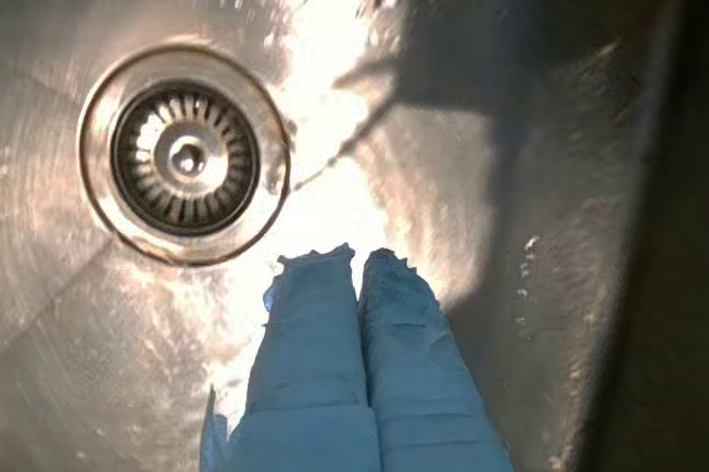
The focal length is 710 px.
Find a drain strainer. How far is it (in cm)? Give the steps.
Pixel: (181, 144)
Opposite edges: (184, 49), (184, 263)
Apparent size = 263 - 49 = 214 px
Real size: about 11.7 cm
Depth = focal length * real size / apparent size = 710 * 11.7 / 214 = 38.8 cm
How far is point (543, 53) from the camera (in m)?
0.351
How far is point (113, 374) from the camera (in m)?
0.439
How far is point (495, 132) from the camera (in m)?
0.365
